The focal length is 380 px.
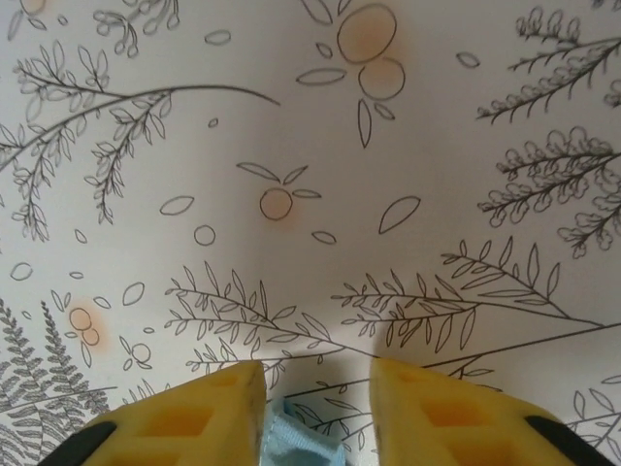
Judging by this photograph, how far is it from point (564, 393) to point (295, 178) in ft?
0.251

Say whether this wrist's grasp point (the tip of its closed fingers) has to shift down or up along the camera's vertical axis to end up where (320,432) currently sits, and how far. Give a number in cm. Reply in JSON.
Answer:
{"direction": "down", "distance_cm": 1.8}

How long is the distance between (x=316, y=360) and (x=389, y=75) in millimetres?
70

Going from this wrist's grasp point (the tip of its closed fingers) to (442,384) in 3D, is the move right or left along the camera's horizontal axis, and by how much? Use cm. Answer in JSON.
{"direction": "right", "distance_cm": 2.4}

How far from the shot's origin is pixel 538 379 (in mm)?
83

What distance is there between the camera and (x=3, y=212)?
121 millimetres

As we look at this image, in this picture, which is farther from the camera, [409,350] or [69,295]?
[69,295]

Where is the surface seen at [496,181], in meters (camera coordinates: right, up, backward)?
(0.038, 0.011, -0.078)

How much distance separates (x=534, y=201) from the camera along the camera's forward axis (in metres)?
0.076

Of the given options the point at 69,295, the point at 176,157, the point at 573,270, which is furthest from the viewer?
the point at 69,295

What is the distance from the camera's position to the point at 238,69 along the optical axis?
0.293 feet

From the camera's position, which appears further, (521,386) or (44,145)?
(44,145)

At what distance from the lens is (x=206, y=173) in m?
0.097

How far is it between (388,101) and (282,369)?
7.2 cm

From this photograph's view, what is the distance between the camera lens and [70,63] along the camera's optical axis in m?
0.103

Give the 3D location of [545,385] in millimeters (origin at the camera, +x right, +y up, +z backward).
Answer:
(51, -34, -82)

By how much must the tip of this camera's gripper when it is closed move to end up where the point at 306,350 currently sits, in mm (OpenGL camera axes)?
(-3, 5, -5)

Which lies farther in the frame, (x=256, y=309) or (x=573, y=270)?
(x=256, y=309)

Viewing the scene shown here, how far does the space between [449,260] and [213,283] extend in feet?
0.199

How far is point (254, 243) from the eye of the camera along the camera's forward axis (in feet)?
0.317

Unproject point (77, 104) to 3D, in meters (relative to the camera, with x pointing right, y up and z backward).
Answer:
(-0.066, 0.036, -0.105)

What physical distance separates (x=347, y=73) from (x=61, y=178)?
0.293 feet

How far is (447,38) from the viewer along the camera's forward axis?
0.076 m

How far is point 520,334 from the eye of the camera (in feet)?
0.269

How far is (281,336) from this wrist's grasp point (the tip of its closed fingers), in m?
0.014

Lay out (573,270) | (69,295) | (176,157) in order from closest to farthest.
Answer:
(573,270) → (176,157) → (69,295)
